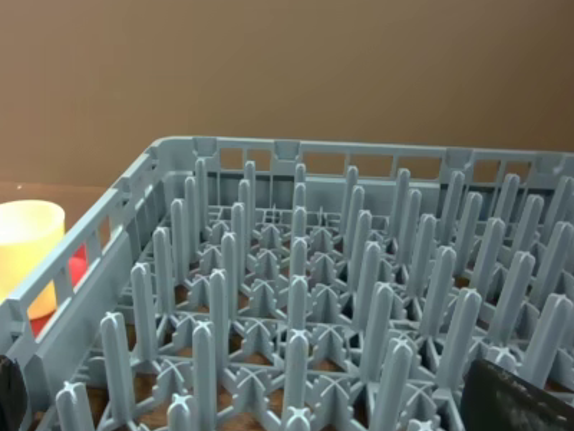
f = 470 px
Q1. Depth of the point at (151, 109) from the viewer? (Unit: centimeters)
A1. Around 59.4 centimeters.

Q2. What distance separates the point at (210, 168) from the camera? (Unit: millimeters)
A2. Around 516 millimeters.

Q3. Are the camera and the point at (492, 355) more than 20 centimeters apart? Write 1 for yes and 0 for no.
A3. 1

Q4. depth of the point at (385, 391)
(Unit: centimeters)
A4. Around 27.1 centimeters.

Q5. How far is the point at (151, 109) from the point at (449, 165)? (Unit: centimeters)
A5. Around 36.9 centimeters.

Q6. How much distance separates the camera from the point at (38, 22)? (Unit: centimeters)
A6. Around 55.0 centimeters.

